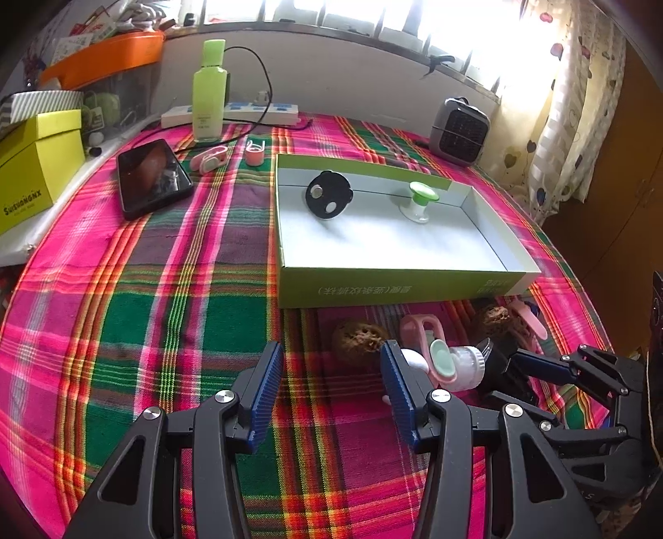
Operator: the depth at the spot at pixel (441, 245)?
A. 22.7 cm
B. 11.2 cm
Robot: A
Operator: depth from camera for the spot at pixel (312, 103)
A. 50.6 cm
B. 76.3 cm
Robot: A
Operator: Find the depth of the spot at pixel (453, 311).
A. 4.5 cm
B. 11.3 cm
C. 7.1 cm
D. 17.8 cm
Robot: D
Operator: What's the distance from my viewpoint to the spot at pixel (299, 397)?
A. 6.1 cm
B. 12.0 cm
C. 3.2 cm
D. 23.3 cm
Robot: B
Operator: Is the spot at pixel (514, 163) more in the foreground than the spot at pixel (203, 365)?
A. Yes
B. No
Robot: B
Operator: If I drew a straight line from the spot at pixel (299, 397) to the spot at pixel (514, 163), how long would it be?
A. 154.6 cm
B. 85.3 cm
C. 47.0 cm
D. 280.5 cm
Robot: B
Operator: From the camera, how far is the spot at pixel (341, 144)?
A. 34.9 cm
B. 148.5 cm
C. 72.0 cm
D. 16.9 cm
Robot: A
